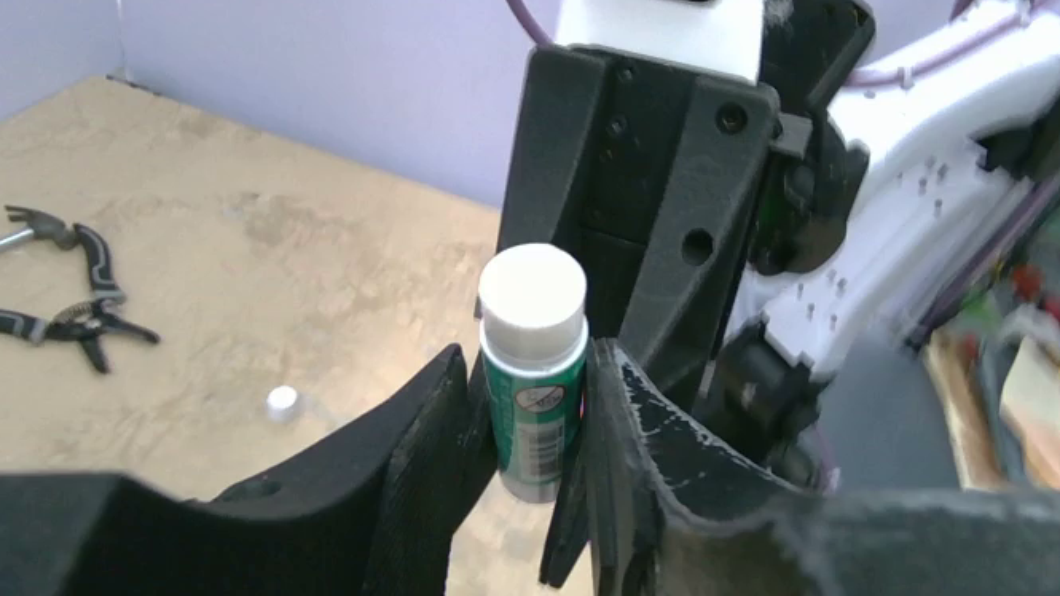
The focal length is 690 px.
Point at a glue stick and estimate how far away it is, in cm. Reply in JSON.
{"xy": [530, 292], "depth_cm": 11.6}
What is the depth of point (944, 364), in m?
0.798
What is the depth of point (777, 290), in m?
0.545
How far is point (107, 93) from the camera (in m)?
0.786
